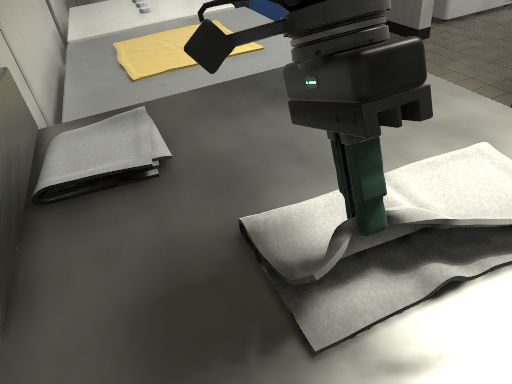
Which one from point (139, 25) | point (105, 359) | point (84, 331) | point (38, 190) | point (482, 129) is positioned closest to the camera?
point (105, 359)

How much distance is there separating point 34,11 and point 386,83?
1.150 m

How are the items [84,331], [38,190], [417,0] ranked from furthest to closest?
[417,0] > [38,190] > [84,331]

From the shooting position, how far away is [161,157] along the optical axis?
0.464m

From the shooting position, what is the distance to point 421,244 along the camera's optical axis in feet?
1.051

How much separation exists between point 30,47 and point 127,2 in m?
0.869

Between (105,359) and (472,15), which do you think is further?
(472,15)

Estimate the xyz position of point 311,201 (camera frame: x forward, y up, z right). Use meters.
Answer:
(0.369, -0.009, 0.053)

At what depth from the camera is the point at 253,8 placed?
3002 mm

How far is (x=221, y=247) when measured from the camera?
0.352 meters

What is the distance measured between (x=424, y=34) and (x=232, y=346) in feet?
11.961

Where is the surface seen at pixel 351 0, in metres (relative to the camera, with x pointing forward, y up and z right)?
(0.218, 0.108, 0.054)

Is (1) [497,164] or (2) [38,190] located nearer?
(1) [497,164]

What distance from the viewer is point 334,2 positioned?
0.717 ft

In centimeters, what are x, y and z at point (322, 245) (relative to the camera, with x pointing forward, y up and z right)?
(32.6, -4.5, 5.6)

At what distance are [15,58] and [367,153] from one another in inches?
27.21

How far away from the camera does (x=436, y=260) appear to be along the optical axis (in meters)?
0.299

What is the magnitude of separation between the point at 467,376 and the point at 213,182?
0.964 ft

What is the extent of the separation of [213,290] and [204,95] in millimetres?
406

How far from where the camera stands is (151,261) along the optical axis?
348 mm

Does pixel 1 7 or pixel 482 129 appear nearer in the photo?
pixel 482 129

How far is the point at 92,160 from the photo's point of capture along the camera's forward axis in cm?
46.7

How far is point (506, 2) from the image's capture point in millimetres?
3679
